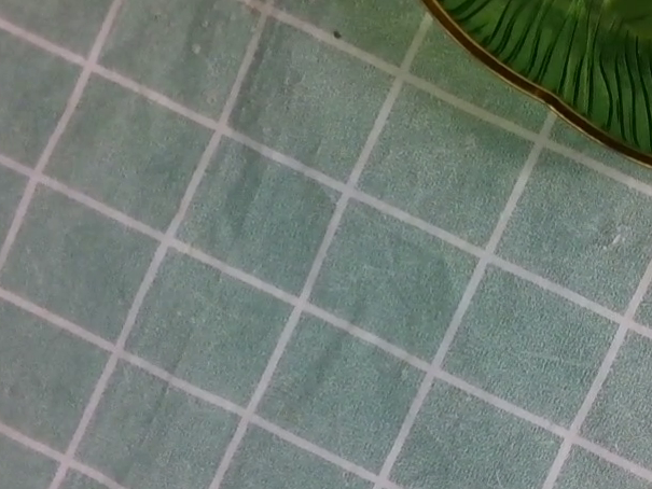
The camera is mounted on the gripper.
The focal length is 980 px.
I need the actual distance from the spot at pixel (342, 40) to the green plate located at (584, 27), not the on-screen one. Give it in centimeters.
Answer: About 7.6 cm.
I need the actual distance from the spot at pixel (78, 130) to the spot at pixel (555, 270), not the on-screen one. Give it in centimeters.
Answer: About 16.1 cm.
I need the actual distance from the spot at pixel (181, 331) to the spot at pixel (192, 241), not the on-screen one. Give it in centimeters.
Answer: About 2.9 cm.
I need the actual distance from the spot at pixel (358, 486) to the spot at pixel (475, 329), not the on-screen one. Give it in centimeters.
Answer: About 6.3 cm.
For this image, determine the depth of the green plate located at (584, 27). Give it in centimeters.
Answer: About 29.9 cm.
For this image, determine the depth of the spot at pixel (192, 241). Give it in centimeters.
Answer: About 32.4 cm.
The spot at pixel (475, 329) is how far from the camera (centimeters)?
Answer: About 30.4 cm.
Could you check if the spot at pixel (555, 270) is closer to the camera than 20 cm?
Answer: No.
